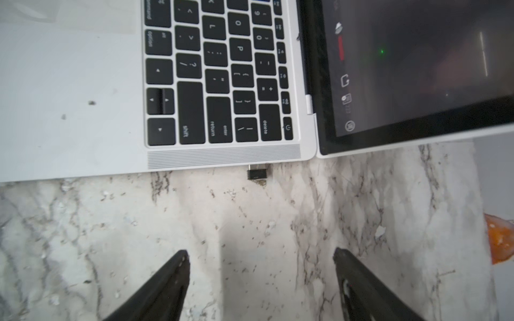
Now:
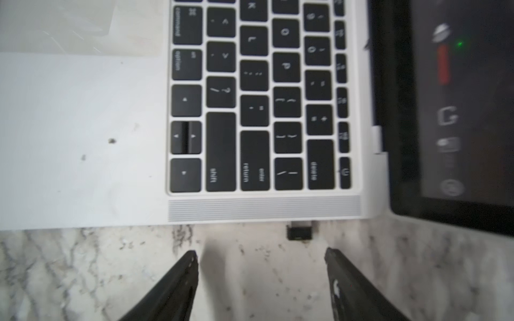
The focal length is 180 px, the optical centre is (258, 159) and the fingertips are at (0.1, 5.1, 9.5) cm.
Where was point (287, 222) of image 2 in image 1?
[247, 165]
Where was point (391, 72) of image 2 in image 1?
[314, 56]
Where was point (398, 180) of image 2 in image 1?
[323, 130]
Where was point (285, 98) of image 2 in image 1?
[241, 73]
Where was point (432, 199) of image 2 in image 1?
[342, 137]
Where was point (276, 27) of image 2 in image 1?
[231, 19]
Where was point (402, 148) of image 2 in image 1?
[324, 107]
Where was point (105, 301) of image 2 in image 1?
[88, 248]
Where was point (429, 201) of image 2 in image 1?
[340, 139]
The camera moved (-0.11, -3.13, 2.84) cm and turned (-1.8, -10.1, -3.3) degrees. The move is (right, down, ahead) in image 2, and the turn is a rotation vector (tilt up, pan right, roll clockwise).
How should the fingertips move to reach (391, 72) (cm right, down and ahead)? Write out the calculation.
Match in image 1: (314, 56)
Lens distortion: small
Corrected for the turn = (314, 56) rotated by (1.8, 10.1, 3.3) degrees = (360, 44)
Disparity in x = 360 − 391 = -31 px
Pixels from centre = 360 − 258 = 102 px
Depth = (focal length × move right − pixels from centre × move ahead) / disparity = (180 × (-0.11) − 102 × 2.84) / (-31) = (-19.8 − 289.68) / (-31) = -309.48 / (-31) = 10.0 cm
Right of the camera ≈ 7.4 cm
Down from the camera ≈ -4.5 cm
From the fingertips = (right, down, depth) − fingertips = (7.4, -4.5, 10.0) − (0.1, 5.1, 9.5) = (7.3, -9.6, 0.5) cm
Between the fingers? no
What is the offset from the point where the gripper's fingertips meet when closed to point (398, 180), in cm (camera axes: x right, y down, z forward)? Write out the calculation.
Match in image 1: (323, 130)
Lens distortion: small, but non-square pixels can throw off triangulation
Estimated depth ≈ 9.6 cm
Right of the camera = (x − centre x) × depth / focal length = (398 − 258) × 9.6 / 180 = 7.5 cm
Down from the camera = (y − centre y) × depth / focal length = (180 − 159) × 9.6 / 180 = 1.1 cm
From the fingertips = (right, down, depth) − fingertips = (7.5, 1.1, 9.6) − (0.1, 5.1, 9.5) = (7.4, -4.0, 0.1) cm
Between the fingers? no
